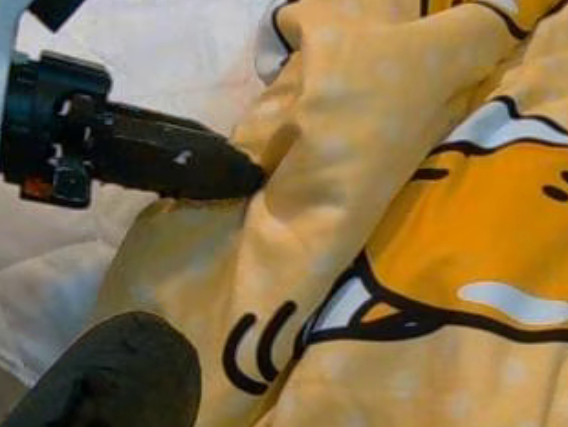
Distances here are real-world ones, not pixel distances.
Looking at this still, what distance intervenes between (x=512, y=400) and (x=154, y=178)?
17.4 cm

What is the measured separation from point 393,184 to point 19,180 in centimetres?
15.4

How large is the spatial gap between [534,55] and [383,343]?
0.207 metres

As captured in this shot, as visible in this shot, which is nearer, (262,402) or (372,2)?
(262,402)

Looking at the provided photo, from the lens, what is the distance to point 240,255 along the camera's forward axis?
12.38 inches

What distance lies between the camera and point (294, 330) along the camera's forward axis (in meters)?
0.307

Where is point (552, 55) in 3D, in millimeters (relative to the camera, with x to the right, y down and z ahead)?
(151, -89, 410)

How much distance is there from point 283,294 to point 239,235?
3.3cm

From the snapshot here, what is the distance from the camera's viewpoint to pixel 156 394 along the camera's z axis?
0.090 metres

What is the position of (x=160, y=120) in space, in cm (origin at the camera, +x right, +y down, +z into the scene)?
(-5.1, -3.8, 32.6)

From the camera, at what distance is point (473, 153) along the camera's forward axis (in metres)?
0.347

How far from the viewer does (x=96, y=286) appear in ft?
1.321

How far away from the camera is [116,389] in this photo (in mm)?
83

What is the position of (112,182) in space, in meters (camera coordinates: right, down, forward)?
(-0.071, -0.012, 0.329)

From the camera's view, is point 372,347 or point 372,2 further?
point 372,2

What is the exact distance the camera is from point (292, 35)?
35.0 cm

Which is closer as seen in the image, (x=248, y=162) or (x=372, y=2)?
(x=248, y=162)

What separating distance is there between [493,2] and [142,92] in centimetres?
21.2

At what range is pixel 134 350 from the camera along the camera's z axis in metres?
0.093

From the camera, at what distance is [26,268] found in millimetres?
430

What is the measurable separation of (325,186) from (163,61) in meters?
0.216
